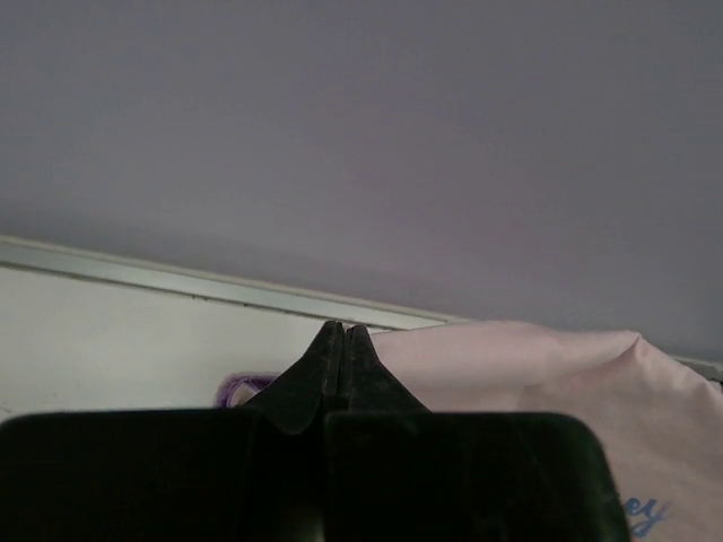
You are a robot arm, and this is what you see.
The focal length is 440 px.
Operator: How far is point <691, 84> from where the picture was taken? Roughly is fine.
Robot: Around 26 centimetres.
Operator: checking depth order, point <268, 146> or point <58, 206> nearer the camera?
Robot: Point <268, 146>.
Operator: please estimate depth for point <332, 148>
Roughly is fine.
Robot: Around 32 centimetres.
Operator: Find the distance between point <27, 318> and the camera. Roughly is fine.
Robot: Around 42 centimetres.
